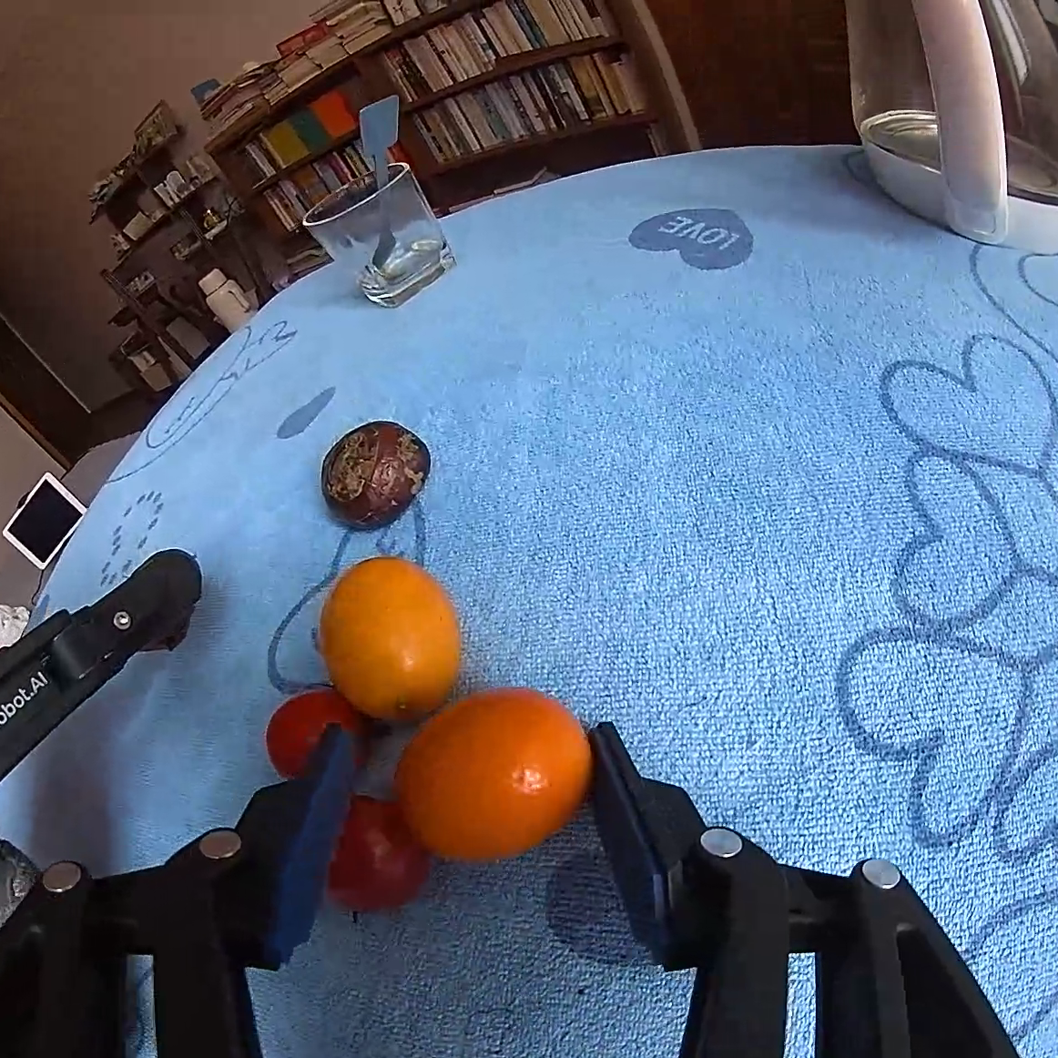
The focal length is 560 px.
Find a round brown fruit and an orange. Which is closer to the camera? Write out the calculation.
Round brown fruit: pixel (378, 466), depth ≈ 18.2 cm
Orange: pixel (499, 770), depth ≈ 9.7 cm
Comparison: 9.7 < 18.2
Closer to the camera: orange
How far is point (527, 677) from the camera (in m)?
0.139
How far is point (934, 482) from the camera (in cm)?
10.9
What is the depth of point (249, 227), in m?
1.842
